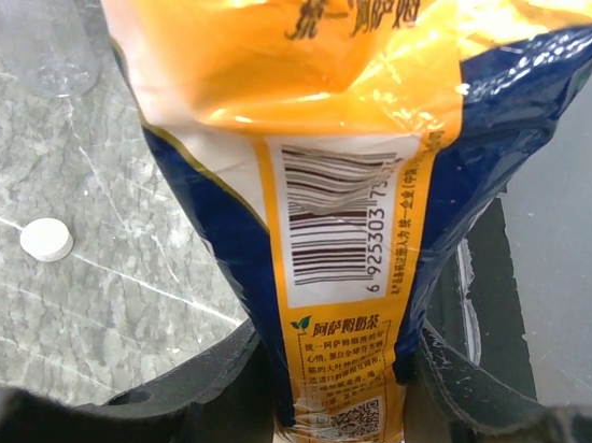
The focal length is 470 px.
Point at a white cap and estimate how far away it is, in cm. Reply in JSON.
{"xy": [46, 241], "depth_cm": 34.3}
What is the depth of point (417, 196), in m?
0.067
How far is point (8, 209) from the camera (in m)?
0.357
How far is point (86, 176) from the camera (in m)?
0.382
